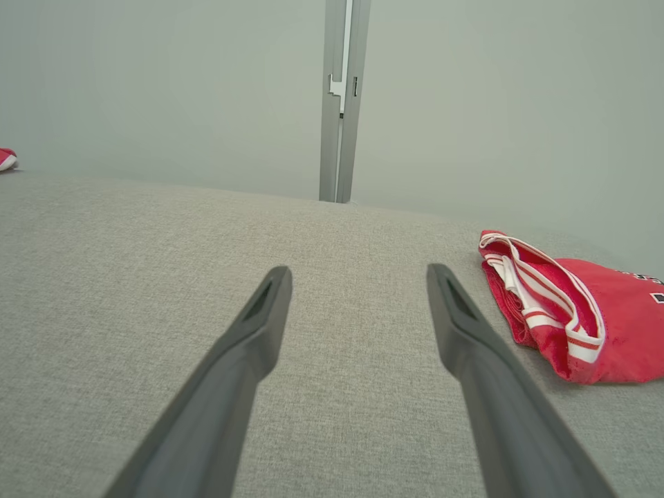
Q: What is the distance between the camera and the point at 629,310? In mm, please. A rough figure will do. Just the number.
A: 270
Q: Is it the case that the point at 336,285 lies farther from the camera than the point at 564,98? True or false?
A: false
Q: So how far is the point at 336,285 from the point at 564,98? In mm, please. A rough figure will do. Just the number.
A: 616
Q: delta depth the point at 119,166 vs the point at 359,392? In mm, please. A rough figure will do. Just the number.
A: 605
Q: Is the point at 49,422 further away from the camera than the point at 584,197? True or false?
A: false
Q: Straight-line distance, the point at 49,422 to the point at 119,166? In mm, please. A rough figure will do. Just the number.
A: 780
